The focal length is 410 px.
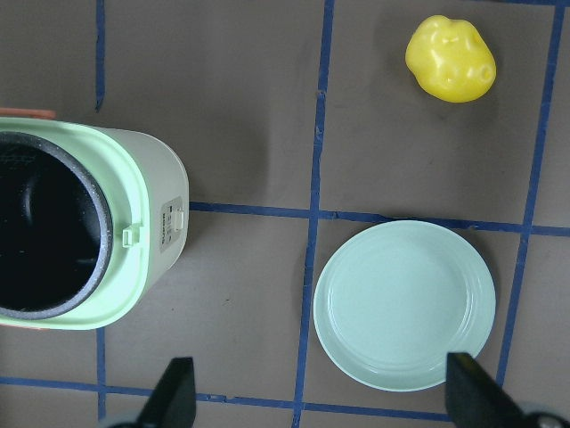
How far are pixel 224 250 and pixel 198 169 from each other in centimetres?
9.7

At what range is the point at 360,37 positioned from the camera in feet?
1.412

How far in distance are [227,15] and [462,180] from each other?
30.8 cm

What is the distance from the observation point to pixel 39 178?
39.3 centimetres

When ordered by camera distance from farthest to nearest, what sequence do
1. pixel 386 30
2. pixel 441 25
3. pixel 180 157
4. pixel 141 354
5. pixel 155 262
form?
pixel 141 354 > pixel 180 157 > pixel 386 30 > pixel 441 25 > pixel 155 262

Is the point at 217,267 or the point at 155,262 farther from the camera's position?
the point at 217,267

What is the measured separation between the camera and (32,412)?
1.714ft

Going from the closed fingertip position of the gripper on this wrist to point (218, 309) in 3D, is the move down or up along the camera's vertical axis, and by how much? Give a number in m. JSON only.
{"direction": "down", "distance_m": 0.057}

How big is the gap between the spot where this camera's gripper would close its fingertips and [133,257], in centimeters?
20.3

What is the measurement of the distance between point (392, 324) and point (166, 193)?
0.964ft

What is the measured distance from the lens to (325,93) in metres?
0.442

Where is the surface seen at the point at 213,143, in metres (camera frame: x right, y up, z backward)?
(-0.085, 0.075, -0.456)

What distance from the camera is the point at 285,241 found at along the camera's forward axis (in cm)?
47.2

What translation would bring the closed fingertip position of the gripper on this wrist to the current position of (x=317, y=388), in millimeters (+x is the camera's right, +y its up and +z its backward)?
(22, -156, -342)

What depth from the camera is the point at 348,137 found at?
44.9cm

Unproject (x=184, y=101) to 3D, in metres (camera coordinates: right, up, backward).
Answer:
(-0.115, 0.120, -0.449)

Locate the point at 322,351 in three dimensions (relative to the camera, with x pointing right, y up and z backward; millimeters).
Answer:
(39, -168, -493)

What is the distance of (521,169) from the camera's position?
44.7 centimetres

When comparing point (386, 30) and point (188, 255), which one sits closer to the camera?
point (386, 30)

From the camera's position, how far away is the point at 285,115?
0.448 meters

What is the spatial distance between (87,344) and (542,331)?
21.40 inches

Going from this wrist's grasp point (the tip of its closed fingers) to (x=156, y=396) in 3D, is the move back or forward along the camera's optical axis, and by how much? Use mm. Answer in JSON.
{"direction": "back", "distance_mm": 41}

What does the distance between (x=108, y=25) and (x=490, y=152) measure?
0.433 metres

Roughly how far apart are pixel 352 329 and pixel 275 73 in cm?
30.0

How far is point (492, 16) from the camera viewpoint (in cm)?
42.2

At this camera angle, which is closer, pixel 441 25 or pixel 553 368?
pixel 441 25

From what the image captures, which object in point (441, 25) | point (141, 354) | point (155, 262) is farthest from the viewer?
point (141, 354)
